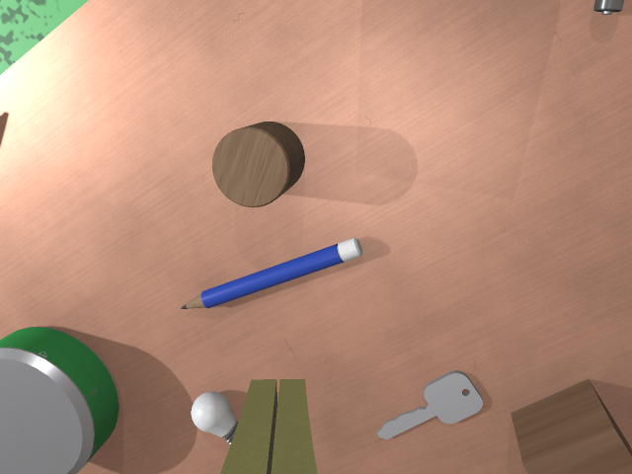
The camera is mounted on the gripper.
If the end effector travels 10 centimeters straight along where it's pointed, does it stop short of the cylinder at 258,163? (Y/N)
Y.
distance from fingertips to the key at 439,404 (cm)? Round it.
It's 18 centimeters.
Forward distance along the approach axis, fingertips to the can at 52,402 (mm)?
About 150 millimeters, forward only.
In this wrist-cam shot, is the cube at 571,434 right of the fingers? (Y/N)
Y.
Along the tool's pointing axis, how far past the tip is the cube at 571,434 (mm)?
98 millimeters.
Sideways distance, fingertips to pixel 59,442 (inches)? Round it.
It's 5 inches left.
